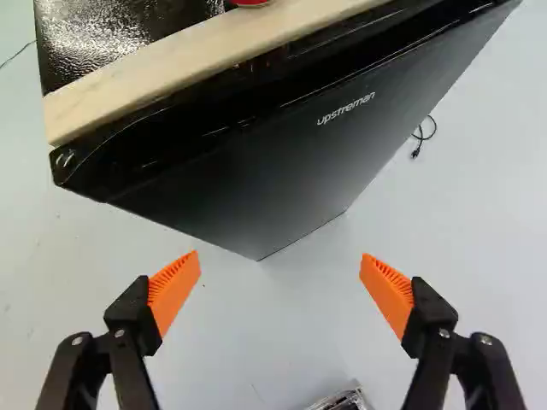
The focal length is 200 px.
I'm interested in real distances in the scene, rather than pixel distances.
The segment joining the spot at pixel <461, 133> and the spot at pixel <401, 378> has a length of 1.19 m.
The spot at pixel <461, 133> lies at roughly 1.06 m from the camera.
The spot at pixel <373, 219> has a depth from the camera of 0.94 m.
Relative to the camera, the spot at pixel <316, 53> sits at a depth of 0.16 m.
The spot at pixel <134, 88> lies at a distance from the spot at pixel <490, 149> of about 1.48 m.
